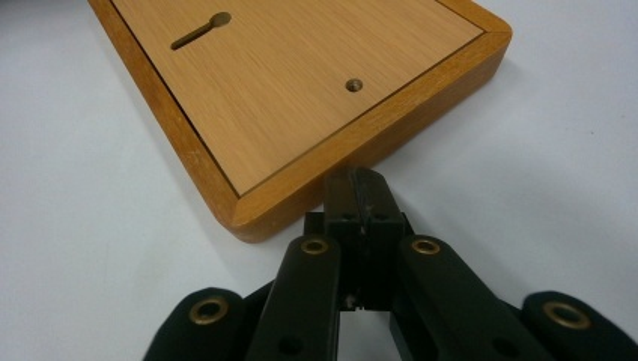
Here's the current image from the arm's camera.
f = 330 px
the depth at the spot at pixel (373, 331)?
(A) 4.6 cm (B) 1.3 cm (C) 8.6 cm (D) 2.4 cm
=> (C)
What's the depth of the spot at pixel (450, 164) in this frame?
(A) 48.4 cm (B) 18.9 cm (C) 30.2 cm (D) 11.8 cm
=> (D)
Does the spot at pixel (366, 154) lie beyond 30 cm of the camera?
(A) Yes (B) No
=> (B)
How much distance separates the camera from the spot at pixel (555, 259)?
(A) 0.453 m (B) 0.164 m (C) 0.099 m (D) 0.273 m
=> (C)
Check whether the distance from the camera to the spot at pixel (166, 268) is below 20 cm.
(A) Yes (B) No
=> (A)
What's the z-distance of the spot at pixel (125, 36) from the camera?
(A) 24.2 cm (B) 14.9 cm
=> (B)
